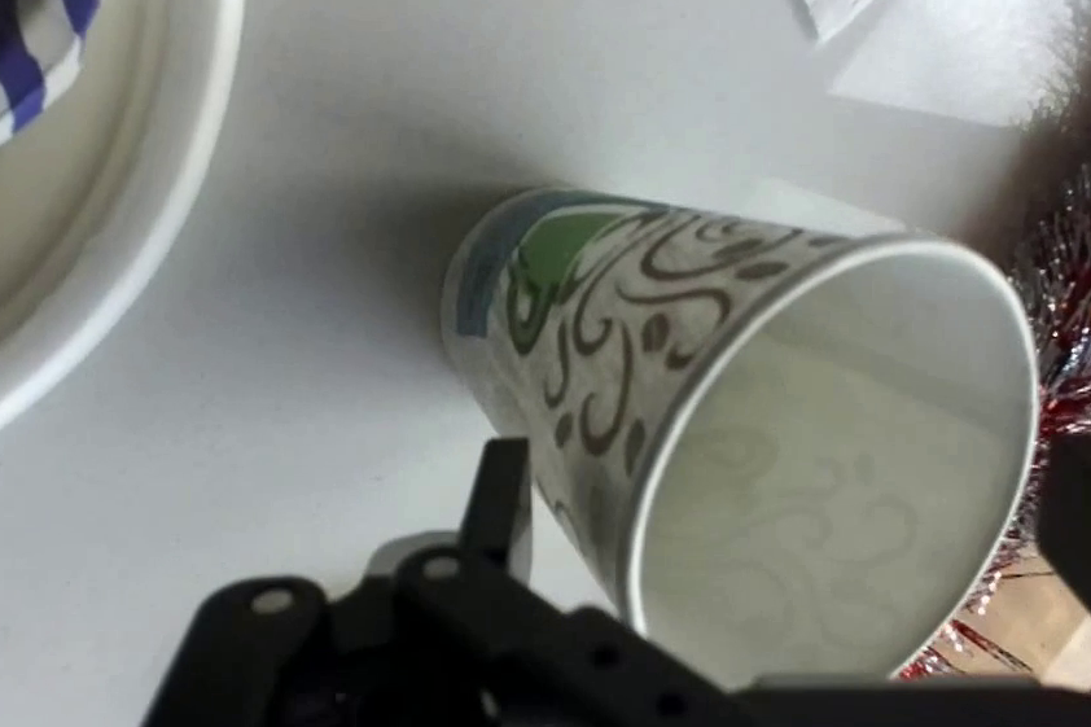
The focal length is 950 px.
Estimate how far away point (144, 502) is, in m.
0.217
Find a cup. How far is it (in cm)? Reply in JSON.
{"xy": [763, 379], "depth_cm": 20.7}
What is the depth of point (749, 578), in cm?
19.1
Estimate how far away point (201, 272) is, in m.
0.204
